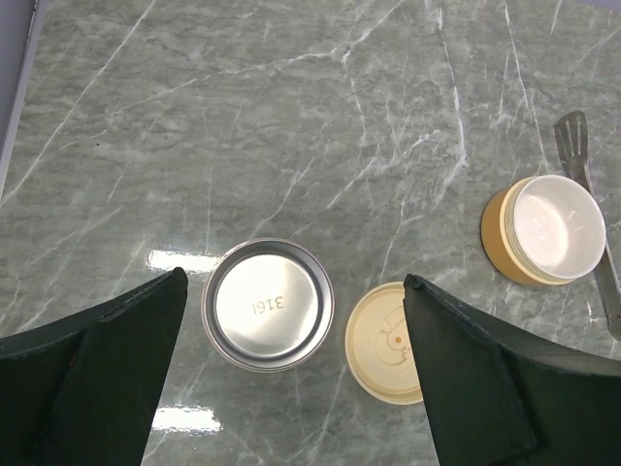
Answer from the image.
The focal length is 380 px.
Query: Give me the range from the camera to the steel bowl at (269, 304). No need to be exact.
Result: About 0.36 m
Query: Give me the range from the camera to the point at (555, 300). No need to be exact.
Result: About 0.43 m
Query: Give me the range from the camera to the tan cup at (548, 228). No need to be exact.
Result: About 0.43 m
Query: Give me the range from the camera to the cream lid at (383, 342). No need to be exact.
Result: About 0.38 m
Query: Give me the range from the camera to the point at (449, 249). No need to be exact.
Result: About 0.42 m
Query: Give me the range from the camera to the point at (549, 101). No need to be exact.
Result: About 0.48 m
